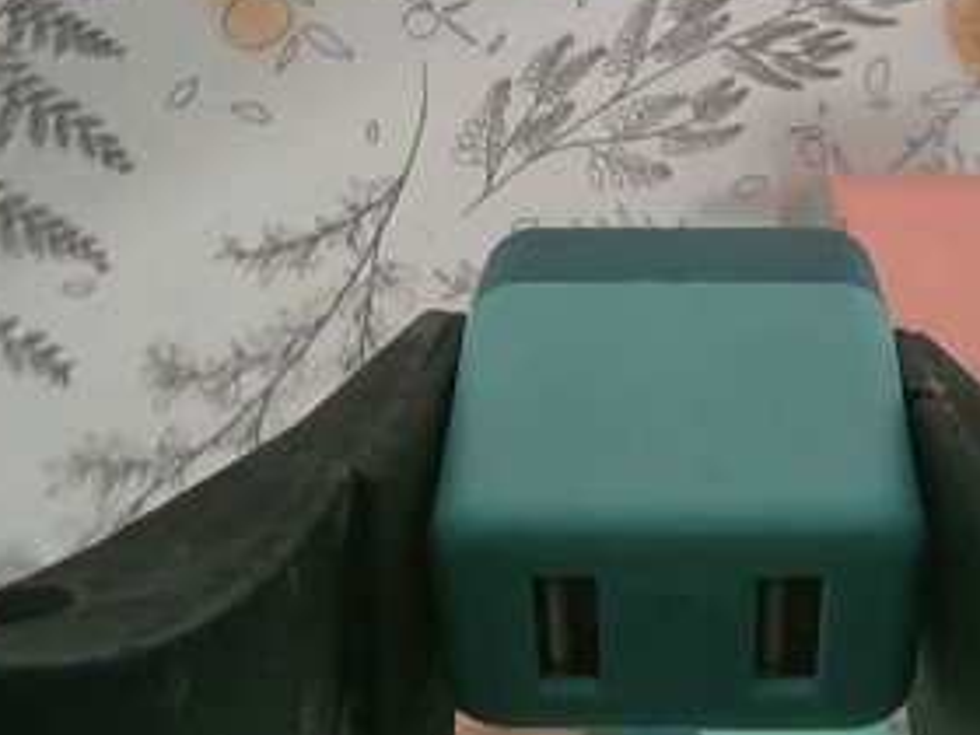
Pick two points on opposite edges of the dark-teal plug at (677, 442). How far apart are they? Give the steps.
True size ≈ 4.7 cm
Edges: (677, 232), (677, 726)
Size in pixels = 726 − 232 = 494 px
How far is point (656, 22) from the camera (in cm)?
28.1
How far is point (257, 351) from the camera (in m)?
0.244
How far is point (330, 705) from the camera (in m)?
0.086
